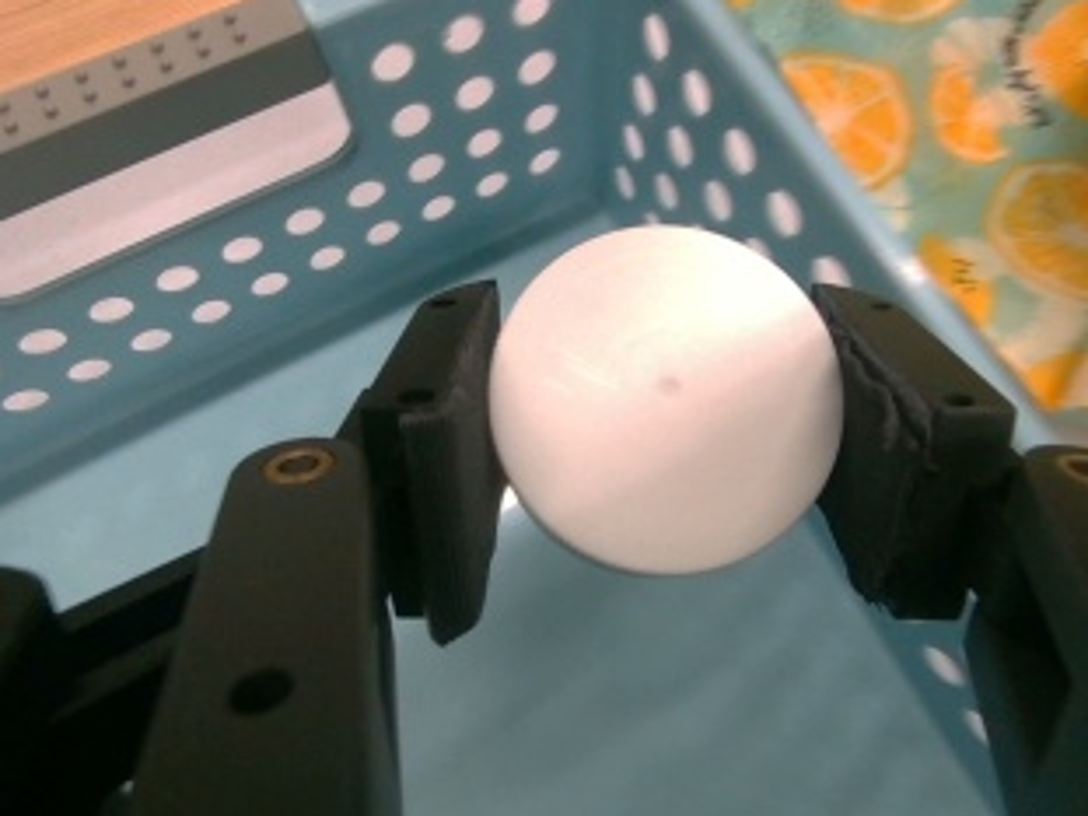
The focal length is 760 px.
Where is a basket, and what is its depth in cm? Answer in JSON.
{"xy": [711, 705], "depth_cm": 17.6}
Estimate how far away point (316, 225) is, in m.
0.172
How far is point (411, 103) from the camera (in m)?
0.157
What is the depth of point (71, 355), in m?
0.165
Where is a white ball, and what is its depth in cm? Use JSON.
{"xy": [666, 390], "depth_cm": 7.9}
